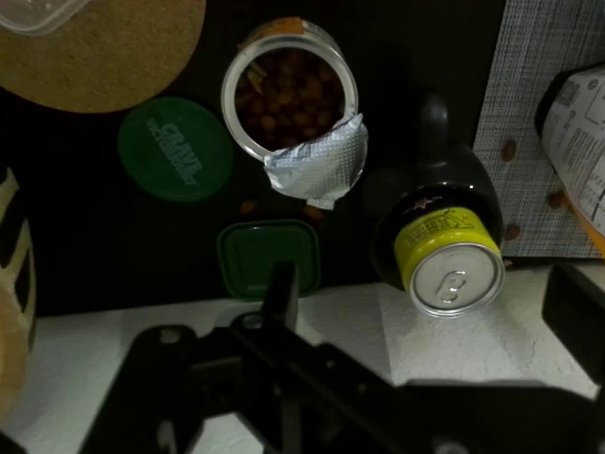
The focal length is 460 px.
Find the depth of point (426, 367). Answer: 37.5cm
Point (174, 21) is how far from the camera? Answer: 31.5cm
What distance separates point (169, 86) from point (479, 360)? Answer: 32.4cm
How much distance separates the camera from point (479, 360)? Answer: 37.5cm
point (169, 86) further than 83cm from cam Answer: No
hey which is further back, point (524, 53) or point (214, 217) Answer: Point (214, 217)
